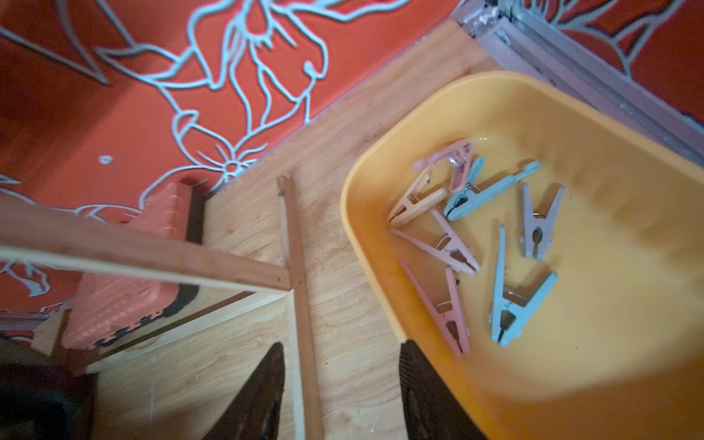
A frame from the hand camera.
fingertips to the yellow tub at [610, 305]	18.2 centimetres
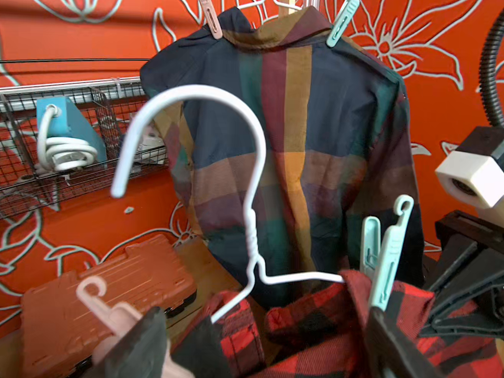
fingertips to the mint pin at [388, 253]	9.8 centimetres
